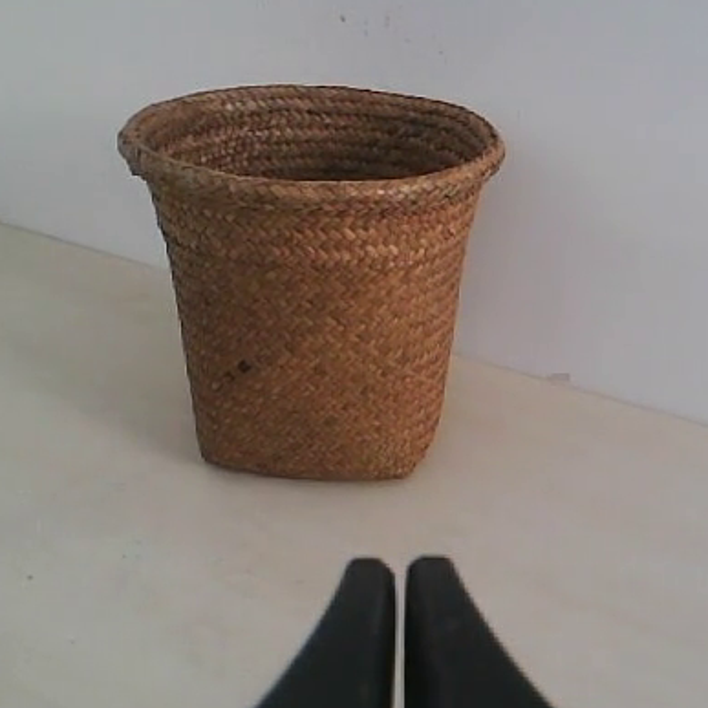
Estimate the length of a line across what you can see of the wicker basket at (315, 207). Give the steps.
Physical size ≈ 30.8 cm
Opposite edges: (311, 88), (311, 476)
Size in the image = 476 - 88 = 388 px
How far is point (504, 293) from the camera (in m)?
0.776
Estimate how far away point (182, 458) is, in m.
0.686
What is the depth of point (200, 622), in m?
0.544
